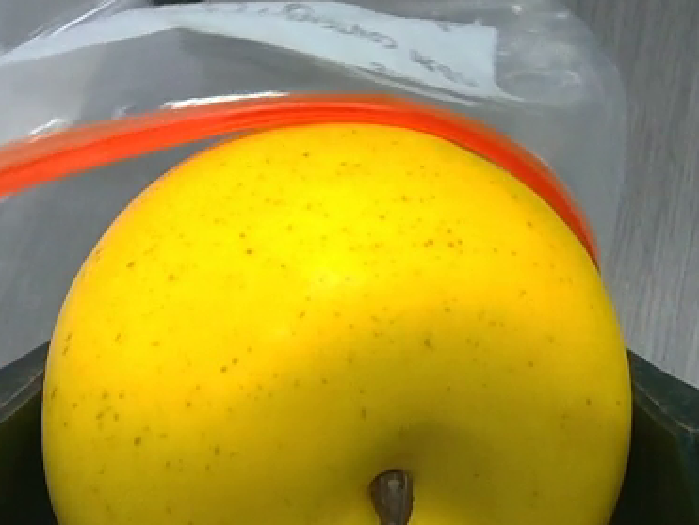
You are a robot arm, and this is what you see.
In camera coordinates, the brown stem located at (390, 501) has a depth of eighty millimetres.
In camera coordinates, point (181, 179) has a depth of ninety-three millimetres.
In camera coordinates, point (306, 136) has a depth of ninety-four millimetres.
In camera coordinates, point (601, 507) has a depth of ninety-two millimetres.
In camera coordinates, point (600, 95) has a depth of two hundred ninety-four millimetres.
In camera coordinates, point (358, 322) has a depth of seventy-nine millimetres.
